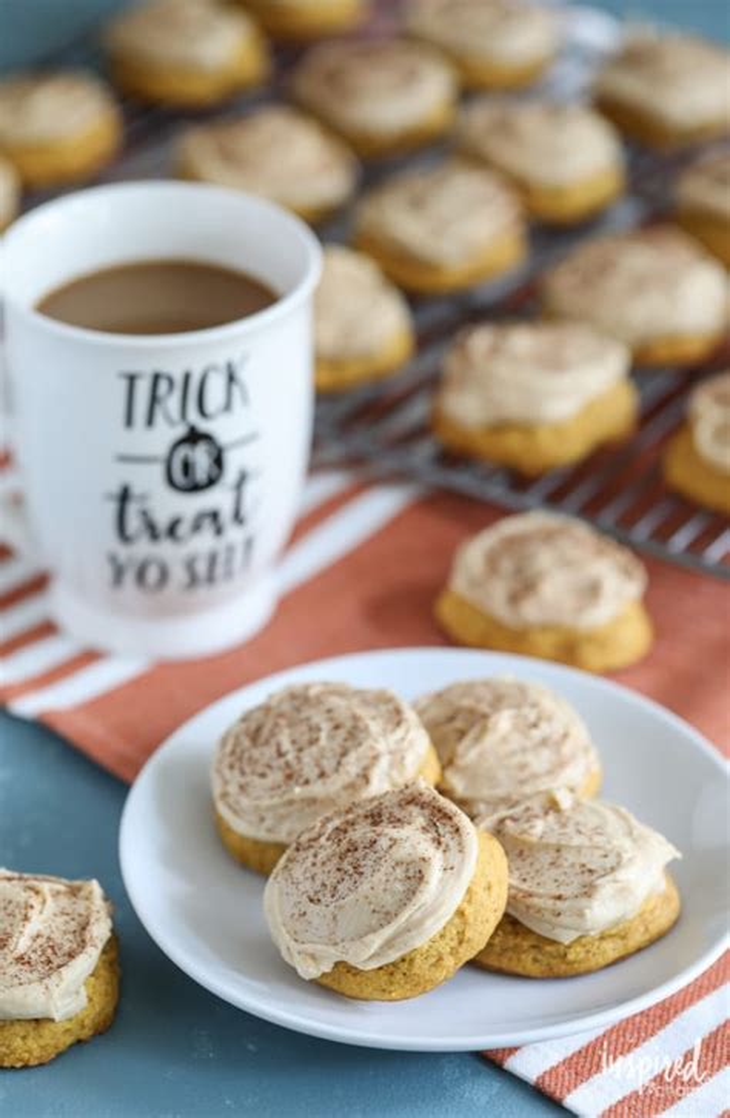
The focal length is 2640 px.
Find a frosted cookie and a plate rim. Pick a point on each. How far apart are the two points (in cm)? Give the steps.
Frosted cookie: at (387, 895), depth ≈ 68.0 cm
Plate rim: at (364, 1034), depth ≈ 68.1 cm
Offset in the image plane ≈ 3.7 cm
Depth offset = 68.1 - 68.0 = 0.1 cm
Straight-line distance = √(offset in the image plane² + depth offset²) = √(3.7² + 0.1²) = 3.7 cm
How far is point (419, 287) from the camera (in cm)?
107.4
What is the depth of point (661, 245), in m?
1.050
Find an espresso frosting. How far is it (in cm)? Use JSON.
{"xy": [313, 756], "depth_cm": 74.7}
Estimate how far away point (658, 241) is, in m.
1.054
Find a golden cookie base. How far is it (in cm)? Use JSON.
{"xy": [552, 638], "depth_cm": 86.7}
